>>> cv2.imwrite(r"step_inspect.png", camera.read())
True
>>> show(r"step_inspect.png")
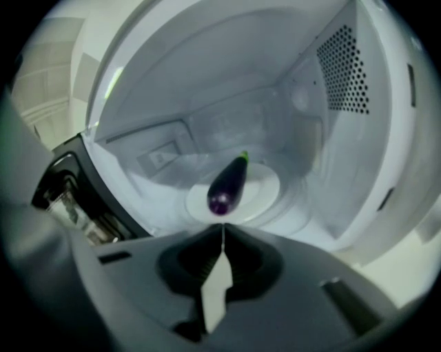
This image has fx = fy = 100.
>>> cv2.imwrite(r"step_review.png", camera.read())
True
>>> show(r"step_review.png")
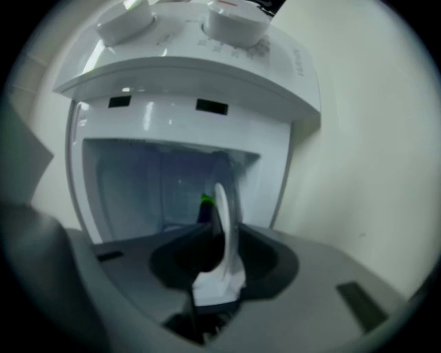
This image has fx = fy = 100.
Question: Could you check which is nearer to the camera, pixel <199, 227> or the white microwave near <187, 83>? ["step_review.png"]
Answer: white microwave near <187, 83>

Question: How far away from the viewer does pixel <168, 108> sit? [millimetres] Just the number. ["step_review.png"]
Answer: 64

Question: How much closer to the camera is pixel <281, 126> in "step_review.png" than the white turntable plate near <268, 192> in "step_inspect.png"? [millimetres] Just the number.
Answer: 60

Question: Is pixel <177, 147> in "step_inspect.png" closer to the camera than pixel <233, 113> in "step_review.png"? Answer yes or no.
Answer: No

